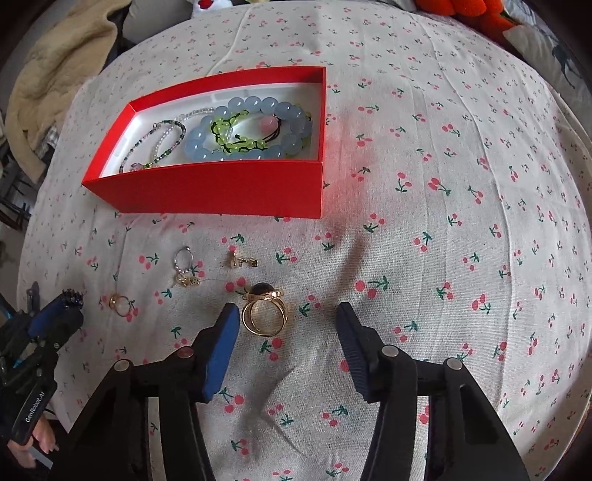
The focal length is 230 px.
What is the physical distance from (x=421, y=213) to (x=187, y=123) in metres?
0.178

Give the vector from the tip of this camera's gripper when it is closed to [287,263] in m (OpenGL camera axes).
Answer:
(-0.002, 0.028, -0.006)

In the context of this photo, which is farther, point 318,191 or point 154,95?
point 154,95

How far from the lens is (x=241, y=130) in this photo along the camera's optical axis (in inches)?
5.24

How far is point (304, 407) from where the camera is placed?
0.335 ft

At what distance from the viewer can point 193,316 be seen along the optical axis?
134mm

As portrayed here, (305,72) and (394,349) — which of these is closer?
(394,349)

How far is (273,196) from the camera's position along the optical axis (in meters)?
0.123

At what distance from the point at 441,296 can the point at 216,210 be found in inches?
6.01

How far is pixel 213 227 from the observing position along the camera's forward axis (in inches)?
5.83

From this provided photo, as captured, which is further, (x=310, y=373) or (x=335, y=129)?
(x=335, y=129)

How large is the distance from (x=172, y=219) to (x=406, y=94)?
238 millimetres

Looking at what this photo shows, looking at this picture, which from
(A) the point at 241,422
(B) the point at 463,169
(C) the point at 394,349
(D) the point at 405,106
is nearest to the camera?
(C) the point at 394,349

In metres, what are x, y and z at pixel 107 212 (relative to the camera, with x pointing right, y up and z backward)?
(-0.179, 0.037, -0.169)

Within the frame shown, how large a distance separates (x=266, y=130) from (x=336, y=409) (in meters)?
0.167

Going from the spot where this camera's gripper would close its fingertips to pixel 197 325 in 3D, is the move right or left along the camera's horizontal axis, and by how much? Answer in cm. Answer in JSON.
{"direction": "left", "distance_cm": 6.0}

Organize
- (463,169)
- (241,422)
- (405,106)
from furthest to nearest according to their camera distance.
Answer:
(405,106)
(463,169)
(241,422)

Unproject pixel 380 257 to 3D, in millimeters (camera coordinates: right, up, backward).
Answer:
(53, -4, -124)

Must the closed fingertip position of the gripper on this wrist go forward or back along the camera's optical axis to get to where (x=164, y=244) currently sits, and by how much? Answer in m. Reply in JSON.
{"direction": "forward", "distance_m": 0.021}

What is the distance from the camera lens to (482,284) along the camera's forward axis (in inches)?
4.23

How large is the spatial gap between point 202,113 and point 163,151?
0.042 m

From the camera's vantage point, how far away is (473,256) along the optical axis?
0.376 ft

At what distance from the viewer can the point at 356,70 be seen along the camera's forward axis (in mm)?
175

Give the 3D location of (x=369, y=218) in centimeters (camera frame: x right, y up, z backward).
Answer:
(4.9, 1.9, -13.2)

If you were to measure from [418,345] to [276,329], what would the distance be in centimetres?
8.2

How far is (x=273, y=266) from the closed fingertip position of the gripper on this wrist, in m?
0.030

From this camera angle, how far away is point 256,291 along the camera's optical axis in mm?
123
